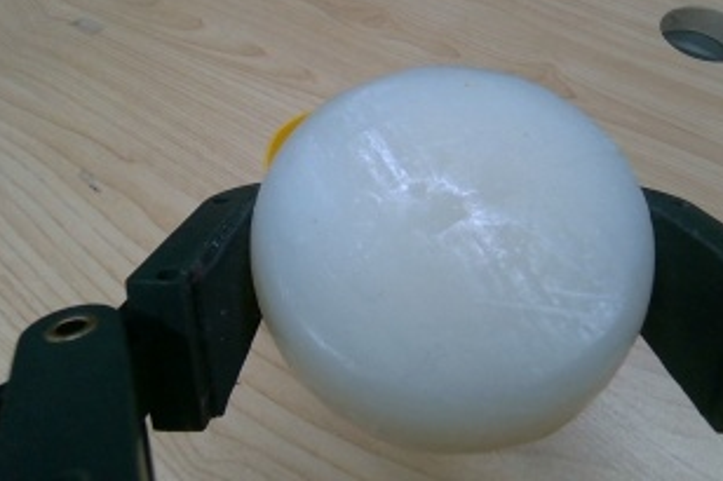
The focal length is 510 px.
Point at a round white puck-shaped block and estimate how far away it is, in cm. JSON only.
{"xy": [451, 242], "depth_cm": 7.2}
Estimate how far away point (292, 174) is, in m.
0.080
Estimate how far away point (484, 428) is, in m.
0.068
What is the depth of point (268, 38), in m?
0.301
